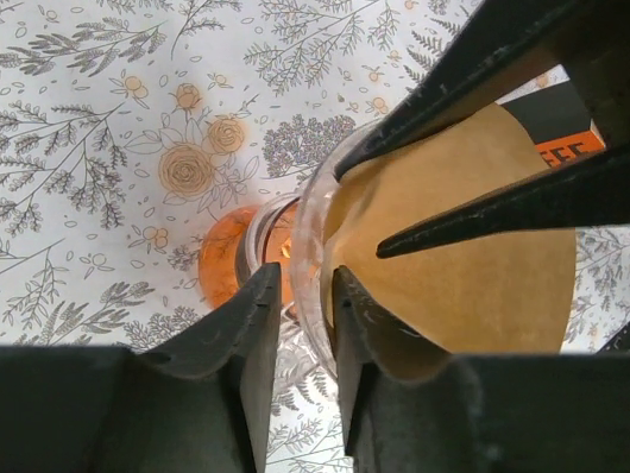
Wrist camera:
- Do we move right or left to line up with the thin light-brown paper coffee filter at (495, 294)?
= right
